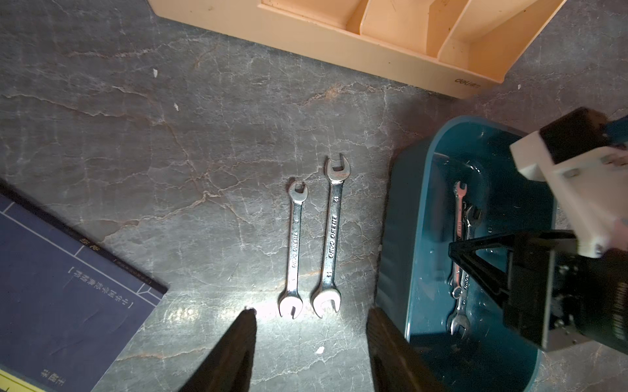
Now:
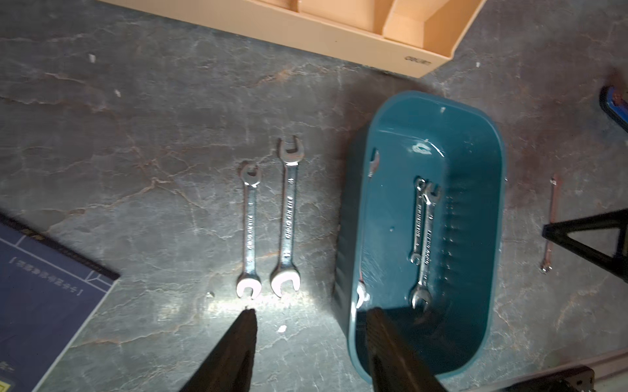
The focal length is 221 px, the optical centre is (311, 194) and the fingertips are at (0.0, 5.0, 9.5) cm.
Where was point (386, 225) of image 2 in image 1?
[426, 247]
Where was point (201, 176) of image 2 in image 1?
[250, 191]
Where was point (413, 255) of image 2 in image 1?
[452, 279]
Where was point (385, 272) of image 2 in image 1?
[423, 296]
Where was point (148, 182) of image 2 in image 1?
[199, 195]
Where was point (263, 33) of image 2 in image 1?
[316, 52]
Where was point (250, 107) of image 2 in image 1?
[299, 124]
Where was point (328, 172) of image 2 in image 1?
[371, 191]
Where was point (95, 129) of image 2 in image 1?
[153, 141]
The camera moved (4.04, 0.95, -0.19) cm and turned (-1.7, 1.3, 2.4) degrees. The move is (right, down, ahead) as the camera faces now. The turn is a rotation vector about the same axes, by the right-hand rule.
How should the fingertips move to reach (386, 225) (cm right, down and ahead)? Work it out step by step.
Match in image 1: (426, 247)
Lens distortion: small
Without the rotation = (426, 247) rotated by (1.7, -1.3, -2.4) degrees = (421, 235)
Parallax in x = 421 − 386 = 35 px
Pixels from centre = 421 − 311 = 110 px
Depth = (focal length × move right − pixels from centre × move ahead) ÷ parallax = (221 × 4.04 − 110 × (-0.19)) ÷ 35 = (892.84 − (-20.9)) ÷ 35 = 913.74 ÷ 35 = 26.1 cm
Right of the camera ≈ 8.8 cm
Down from the camera ≈ 3.5 cm
From the fingertips = (right, down, depth) − fingertips = (8.8, 3.5, 26.1) − (0.0, 5.0, 9.5) = (8.8, -1.5, 16.6) cm
Between the fingers? no
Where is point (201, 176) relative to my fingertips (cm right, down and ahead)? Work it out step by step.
Match in image 1: (250, 191)
Lens distortion: small
Without the rotation = (250, 191) rotated by (1.7, -1.3, -2.4) degrees = (244, 187)
Parallax in x = 244 − 201 = 43 px
Pixels from centre = 244 − 311 = -67 px
Depth = (focal length × move right − pixels from centre × move ahead) ÷ parallax = (221 × 4.04 − (-67) × (-0.19)) ÷ 43 = (892.84 − 12.73) ÷ 43 = 880.11 ÷ 43 = 20.5 cm
Right of the camera ≈ -10.3 cm
Down from the camera ≈ -1.5 cm
From the fingertips = (right, down, depth) − fingertips = (-10.3, -1.5, 20.5) − (0.0, 5.0, 9.5) = (-10.3, -6.5, 11.0) cm
Between the fingers? no
